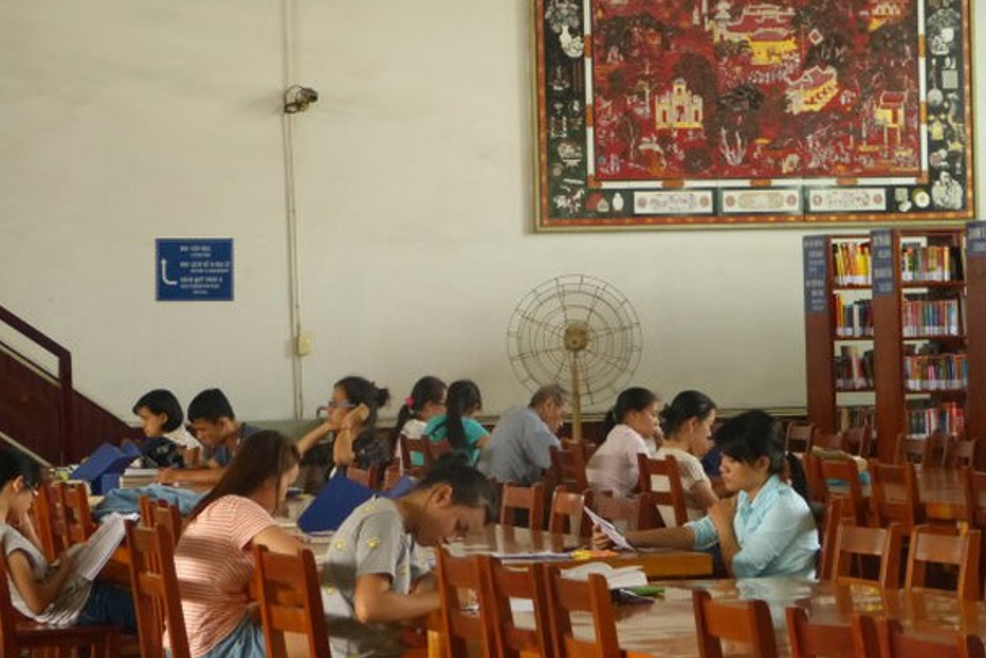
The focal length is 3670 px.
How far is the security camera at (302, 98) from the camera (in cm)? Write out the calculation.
Edge pixels: (282, 98), (318, 98)
Actual size ≈ 23.1 cm
Size in the image = 318 - 282 = 36 px
Depth = focal length * actual size / size in the image = 3670 * 23.1 / 36 = 2354.9 cm
